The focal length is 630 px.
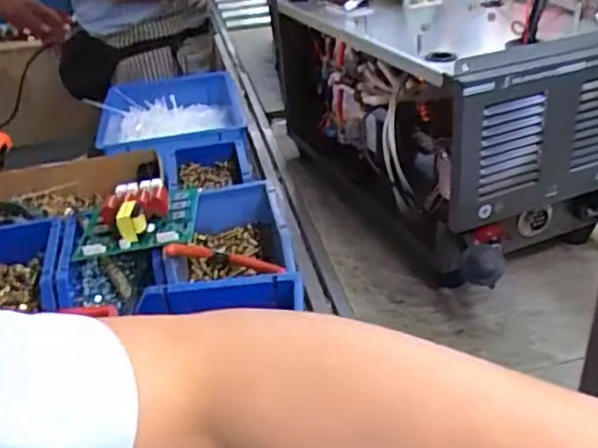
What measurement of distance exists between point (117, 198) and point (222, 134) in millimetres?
235

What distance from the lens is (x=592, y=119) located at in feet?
2.004

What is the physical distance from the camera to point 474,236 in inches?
24.30

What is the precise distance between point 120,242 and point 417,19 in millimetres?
478

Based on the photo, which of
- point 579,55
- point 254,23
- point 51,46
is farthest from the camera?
point 254,23

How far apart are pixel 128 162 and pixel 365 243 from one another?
0.341m

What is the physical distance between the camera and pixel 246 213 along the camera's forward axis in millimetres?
746

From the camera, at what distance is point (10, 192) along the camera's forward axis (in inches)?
33.58

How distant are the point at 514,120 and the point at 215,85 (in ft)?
2.126

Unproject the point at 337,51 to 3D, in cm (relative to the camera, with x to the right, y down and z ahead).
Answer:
(4.9, -22.2, 80.7)

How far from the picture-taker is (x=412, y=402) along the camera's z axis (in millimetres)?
226

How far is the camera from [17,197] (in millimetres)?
852

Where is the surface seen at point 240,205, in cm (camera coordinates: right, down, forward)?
(-6.9, -2.1, 74.5)

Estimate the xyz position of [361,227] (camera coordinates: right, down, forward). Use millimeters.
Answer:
(81, 5, 808)

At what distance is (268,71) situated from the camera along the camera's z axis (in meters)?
1.505

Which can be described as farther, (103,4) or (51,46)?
(51,46)

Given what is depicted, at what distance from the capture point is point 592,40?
573 mm

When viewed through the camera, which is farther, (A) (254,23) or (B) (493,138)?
(A) (254,23)

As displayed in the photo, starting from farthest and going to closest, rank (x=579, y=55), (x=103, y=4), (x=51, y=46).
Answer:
(x=51, y=46) → (x=103, y=4) → (x=579, y=55)

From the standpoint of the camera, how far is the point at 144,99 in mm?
1089

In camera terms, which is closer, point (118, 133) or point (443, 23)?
point (443, 23)

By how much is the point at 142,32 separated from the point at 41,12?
34.3cm

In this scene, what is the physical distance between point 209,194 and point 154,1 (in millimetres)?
754
